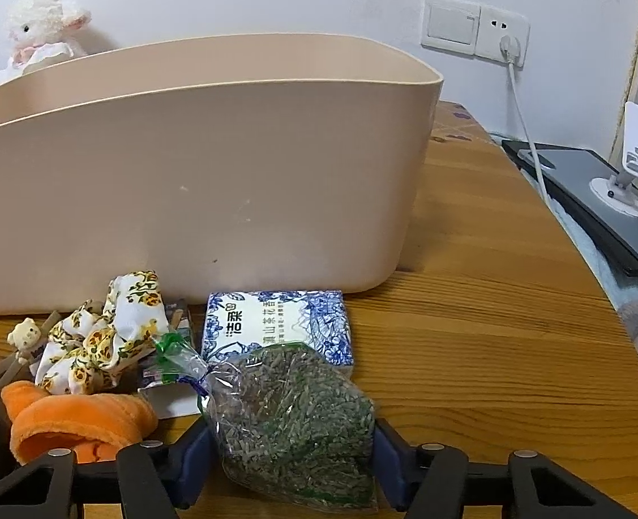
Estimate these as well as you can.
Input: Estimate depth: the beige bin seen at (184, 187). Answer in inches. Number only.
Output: 6.3
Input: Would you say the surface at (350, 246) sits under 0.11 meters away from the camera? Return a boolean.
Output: False
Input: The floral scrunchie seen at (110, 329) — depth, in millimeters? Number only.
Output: 145
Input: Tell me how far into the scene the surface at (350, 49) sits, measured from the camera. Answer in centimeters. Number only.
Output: 29.8
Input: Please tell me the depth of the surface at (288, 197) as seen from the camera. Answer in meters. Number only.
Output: 0.172
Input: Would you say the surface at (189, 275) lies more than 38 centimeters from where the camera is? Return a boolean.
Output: False
